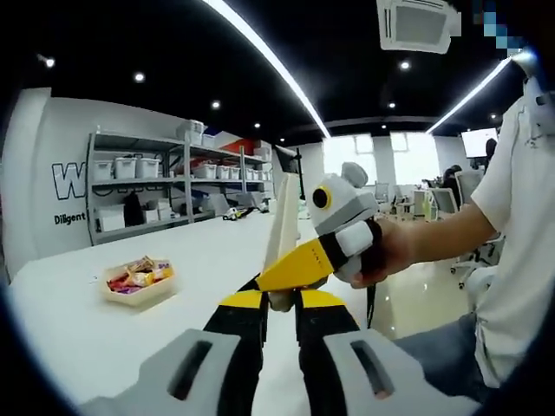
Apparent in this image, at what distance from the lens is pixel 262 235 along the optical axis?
30.14 inches

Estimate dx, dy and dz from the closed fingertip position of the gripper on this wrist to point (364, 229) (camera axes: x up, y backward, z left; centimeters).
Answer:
(3.2, -1.2, -7.0)

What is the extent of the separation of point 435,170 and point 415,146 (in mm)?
959

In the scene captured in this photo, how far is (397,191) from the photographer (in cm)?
441.5

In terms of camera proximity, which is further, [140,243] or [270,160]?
[270,160]

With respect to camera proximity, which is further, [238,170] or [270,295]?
[238,170]

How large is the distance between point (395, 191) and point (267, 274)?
215.80 inches

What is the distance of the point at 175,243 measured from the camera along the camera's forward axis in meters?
0.69

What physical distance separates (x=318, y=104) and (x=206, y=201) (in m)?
3.25

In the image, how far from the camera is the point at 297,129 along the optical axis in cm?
505.4

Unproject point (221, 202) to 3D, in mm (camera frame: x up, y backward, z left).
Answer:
(69, -2921, 985)

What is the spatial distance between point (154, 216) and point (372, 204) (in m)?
2.71

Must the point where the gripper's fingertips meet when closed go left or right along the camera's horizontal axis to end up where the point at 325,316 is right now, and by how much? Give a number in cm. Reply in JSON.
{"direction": "right", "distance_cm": 2.4}

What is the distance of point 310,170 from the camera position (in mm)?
5762

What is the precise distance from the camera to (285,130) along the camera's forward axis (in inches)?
206.92

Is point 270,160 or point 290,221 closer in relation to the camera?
point 290,221

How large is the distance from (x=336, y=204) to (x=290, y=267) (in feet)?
0.38

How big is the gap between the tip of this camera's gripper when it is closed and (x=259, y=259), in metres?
0.37

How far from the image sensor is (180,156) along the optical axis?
9.311 feet

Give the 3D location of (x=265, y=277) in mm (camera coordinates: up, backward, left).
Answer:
(-42, -101, 9)

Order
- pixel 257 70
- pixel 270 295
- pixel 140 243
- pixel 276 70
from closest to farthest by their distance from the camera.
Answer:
1. pixel 270 295
2. pixel 140 243
3. pixel 276 70
4. pixel 257 70

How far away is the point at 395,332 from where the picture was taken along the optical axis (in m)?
0.89

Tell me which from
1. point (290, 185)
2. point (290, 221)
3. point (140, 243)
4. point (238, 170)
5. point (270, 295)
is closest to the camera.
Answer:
point (270, 295)

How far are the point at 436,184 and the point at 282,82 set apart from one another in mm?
3813

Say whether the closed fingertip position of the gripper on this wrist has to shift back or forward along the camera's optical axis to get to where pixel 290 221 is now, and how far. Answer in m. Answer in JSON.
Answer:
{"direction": "forward", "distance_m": 0.020}

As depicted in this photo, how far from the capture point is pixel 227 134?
4.17 metres

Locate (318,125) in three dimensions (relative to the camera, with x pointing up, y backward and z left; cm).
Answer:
(207.5, -427.7, -96.0)
